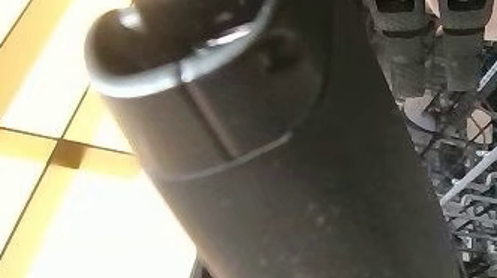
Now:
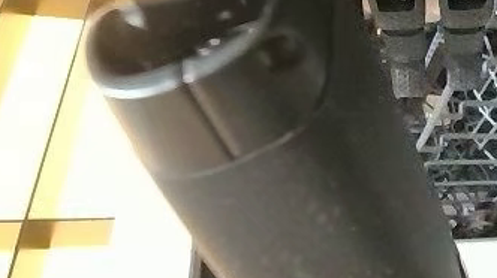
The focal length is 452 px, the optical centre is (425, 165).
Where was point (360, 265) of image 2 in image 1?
on the gripper
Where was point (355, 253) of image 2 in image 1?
on the gripper
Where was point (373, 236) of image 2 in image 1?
on the gripper
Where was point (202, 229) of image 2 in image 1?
on the gripper
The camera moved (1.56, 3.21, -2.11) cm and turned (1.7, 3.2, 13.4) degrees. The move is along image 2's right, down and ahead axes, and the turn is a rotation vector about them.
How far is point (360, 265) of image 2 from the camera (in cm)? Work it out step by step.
Match in image 1: it moves with the camera, so can't triangulate
Estimated depth: about 6.8 cm
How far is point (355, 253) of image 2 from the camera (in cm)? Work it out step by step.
Match in image 1: it moves with the camera, so can't triangulate
Estimated depth: about 6.7 cm
